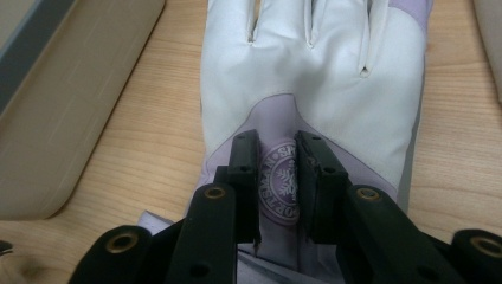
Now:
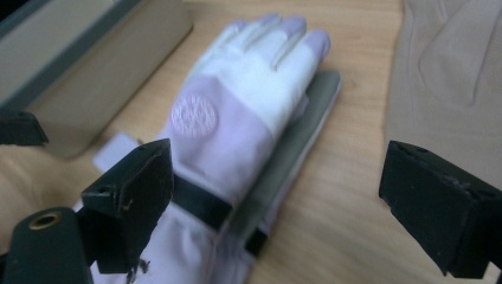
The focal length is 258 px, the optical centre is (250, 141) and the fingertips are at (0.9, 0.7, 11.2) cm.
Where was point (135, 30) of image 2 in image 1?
[96, 15]
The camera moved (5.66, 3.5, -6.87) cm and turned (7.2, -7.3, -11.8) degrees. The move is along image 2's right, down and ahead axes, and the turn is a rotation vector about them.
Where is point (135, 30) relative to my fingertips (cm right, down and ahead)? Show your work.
In image 1: (96, 15)
Lens distortion: small
Without the rotation = (96, 15) rotated by (-7.2, 7.3, 11.8) degrees = (166, 37)
Shift in x = 166 - 135 = 31 px
Pixels from centre = 166 - 250 = -84 px
Depth = (focal length * move right - pixels from centre * move ahead) / shift = (258 * 5.66 - (-84) * (-6.87)) / 31 = (1460.28 - 577.08) / 31 = 883.2 / 31 = 28.5 cm
Right of the camera ≈ -12.8 cm
Down from the camera ≈ -12.4 cm
Offset = (right, down, depth) - fingertips = (-12.8, -12.4, 28.5) - (0.9, 0.7, 11.2) = (-13.7, -13.1, 17.3) cm
Between the fingers? no
